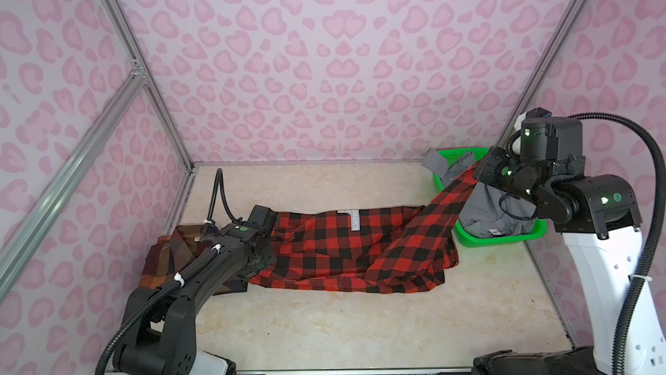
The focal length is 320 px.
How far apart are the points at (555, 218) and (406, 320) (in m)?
0.559
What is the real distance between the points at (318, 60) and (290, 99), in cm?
16.5
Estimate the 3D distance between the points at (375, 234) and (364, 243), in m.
0.046
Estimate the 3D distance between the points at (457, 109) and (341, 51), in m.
0.453
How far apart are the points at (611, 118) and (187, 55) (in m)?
0.990
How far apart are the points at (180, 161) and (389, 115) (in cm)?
79.0
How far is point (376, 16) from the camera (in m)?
0.870
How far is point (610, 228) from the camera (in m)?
0.376
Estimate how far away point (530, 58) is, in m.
0.955
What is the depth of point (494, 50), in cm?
93.8
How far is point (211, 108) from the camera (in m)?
1.079
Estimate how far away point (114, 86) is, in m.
0.854
